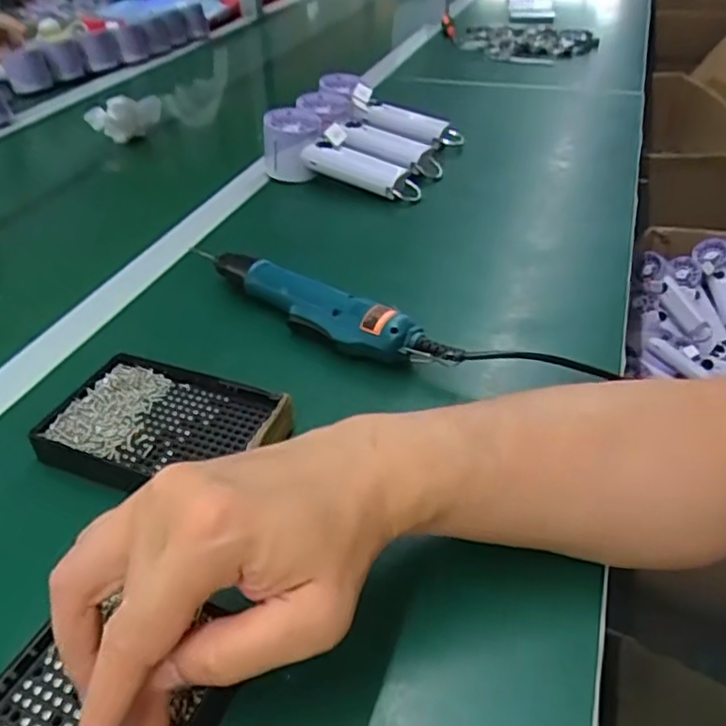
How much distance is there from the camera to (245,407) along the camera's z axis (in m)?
0.413

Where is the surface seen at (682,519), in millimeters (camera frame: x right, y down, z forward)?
(151, 74, 305)

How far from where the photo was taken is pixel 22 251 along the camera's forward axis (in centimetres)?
100.4

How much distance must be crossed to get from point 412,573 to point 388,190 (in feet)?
1.470

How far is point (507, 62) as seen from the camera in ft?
3.541

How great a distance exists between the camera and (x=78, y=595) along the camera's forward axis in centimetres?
24.5

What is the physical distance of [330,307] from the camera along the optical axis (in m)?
0.477

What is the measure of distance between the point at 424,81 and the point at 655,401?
0.883 m

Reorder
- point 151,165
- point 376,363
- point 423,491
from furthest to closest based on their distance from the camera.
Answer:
1. point 151,165
2. point 376,363
3. point 423,491

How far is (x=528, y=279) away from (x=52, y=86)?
0.929 metres

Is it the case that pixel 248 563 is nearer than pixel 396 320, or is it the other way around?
pixel 248 563

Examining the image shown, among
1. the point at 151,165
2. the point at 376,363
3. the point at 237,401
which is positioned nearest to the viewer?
the point at 237,401

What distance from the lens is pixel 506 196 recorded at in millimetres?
708

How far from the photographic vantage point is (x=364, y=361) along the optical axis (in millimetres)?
468

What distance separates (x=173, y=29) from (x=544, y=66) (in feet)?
2.381

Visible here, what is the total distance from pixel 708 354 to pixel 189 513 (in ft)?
3.726

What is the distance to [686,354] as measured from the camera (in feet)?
3.670

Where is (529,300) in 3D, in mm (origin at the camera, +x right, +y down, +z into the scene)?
(142, -53, 546)

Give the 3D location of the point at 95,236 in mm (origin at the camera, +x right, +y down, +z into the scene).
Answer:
(-418, -197, 994)

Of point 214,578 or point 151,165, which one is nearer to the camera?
point 214,578

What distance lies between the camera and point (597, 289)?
22.45 inches

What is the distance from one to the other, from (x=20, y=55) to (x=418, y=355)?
952 millimetres

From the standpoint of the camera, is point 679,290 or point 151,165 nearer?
point 151,165
